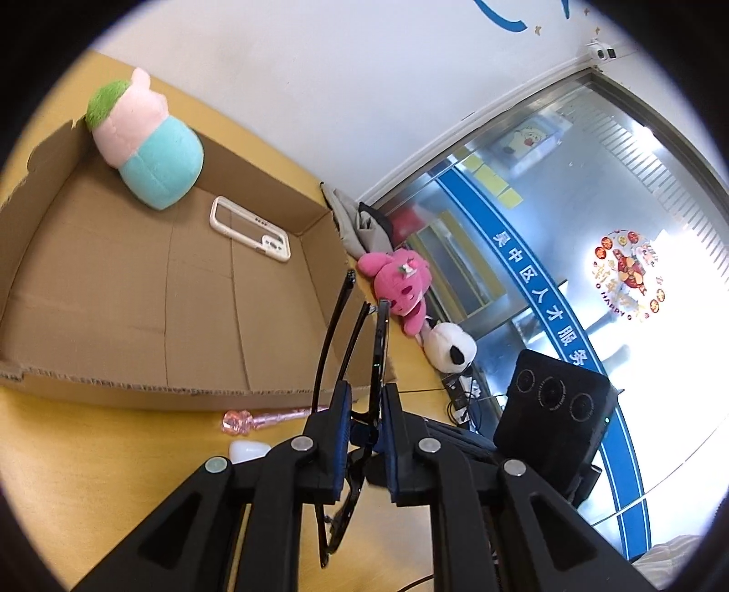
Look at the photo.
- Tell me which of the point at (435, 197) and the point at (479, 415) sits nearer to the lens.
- The point at (479, 415).
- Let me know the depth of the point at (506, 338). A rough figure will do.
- 0.78 meters.
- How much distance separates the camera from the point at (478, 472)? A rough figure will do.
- 0.07 meters.
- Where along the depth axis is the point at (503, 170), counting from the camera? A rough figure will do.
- 0.85 meters.
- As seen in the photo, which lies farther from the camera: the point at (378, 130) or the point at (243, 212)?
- The point at (378, 130).
